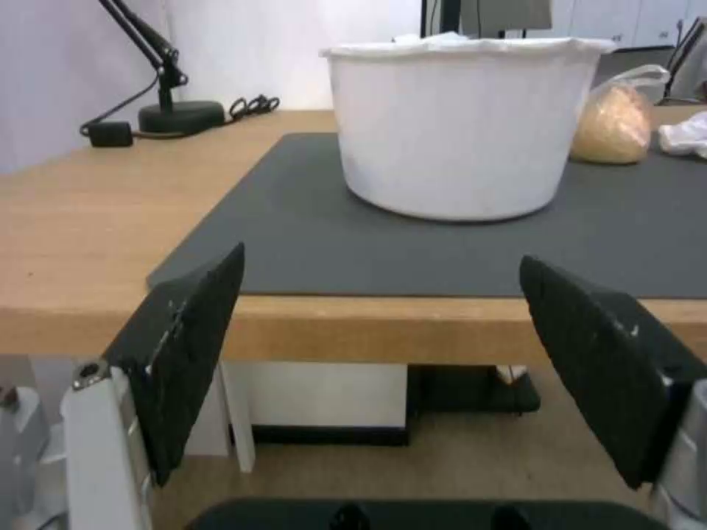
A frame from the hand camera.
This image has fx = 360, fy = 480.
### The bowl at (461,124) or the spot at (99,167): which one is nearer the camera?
bowl at (461,124)

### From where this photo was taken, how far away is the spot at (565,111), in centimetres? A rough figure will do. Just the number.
25

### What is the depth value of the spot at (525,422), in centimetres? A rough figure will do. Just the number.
115

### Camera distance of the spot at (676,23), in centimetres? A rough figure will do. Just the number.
252

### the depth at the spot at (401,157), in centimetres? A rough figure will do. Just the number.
26

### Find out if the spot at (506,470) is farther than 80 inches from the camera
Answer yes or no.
No

